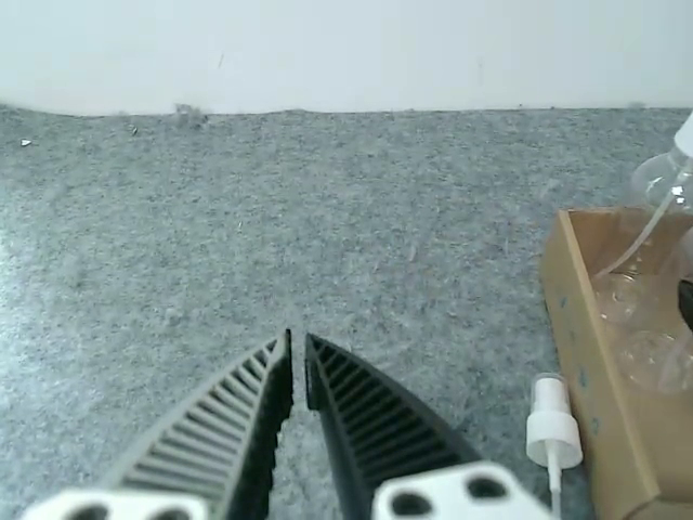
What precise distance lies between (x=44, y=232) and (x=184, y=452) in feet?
1.235

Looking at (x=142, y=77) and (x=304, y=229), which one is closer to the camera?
(x=304, y=229)

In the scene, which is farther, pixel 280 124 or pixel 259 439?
pixel 280 124

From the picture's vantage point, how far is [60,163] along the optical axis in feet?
1.483

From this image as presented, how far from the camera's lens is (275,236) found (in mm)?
375

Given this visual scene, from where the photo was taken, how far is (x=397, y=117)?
1.601 feet

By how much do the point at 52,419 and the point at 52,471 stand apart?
33 mm

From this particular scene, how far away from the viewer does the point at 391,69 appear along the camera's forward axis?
502 mm

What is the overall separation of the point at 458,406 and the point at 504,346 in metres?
0.050

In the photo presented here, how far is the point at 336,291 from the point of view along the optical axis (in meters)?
0.335

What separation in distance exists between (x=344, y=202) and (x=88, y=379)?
0.733 ft

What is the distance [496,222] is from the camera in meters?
0.376

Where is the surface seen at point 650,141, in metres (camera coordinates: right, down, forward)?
(0.275, -0.110, 0.442)

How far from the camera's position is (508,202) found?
1.287ft

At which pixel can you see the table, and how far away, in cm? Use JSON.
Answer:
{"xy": [216, 217], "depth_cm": 39.3}

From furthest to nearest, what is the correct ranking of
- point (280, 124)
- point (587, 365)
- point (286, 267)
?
point (280, 124) → point (286, 267) → point (587, 365)

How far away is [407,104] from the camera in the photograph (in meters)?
0.523

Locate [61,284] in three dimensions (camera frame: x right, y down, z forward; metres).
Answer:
(-0.205, 0.015, 0.354)
